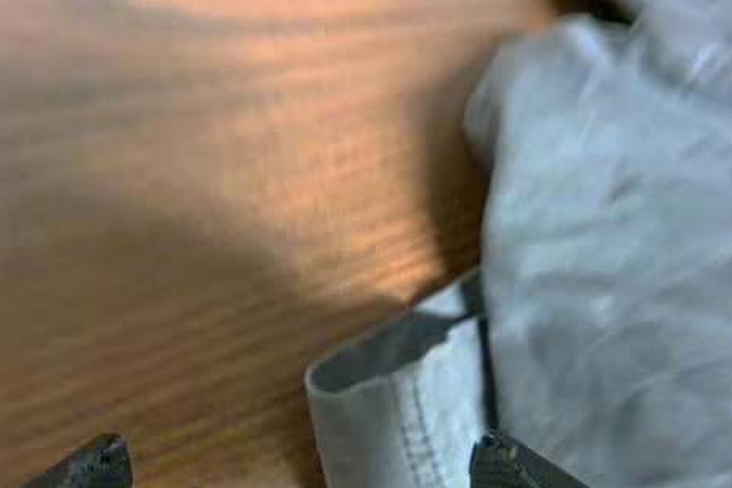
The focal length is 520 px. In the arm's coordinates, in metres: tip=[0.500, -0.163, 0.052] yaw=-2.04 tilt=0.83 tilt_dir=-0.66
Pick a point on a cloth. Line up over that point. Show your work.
Cloth: pixel (636, 121)
Going straight down, the gripper lands at: (260, 462)
Error right in the image: about 0.093 m
Error up in the image: about 0.088 m
Image right, in the arm's axes = (cos(yaw), sin(yaw)) = (cos(-2.04), sin(-2.04)) = (-0.452, -0.892)
Image up, in the arm's axes = (-sin(yaw), cos(yaw)) = (0.892, -0.452)
Move = error right * image right + error up * image up = 0.093 * (-0.452, -0.892) + 0.088 * (0.892, -0.452) = (0.036, -0.123) m
Target = tip + move = (0.500, -0.163) + (0.036, -0.123) = (0.536, -0.286) m
Length of the move = sqrt(0.036^2 + (-0.123)^2) = 0.128 m
Lined up already (within 0.02 m)? 0.128 >= 0.02, so no
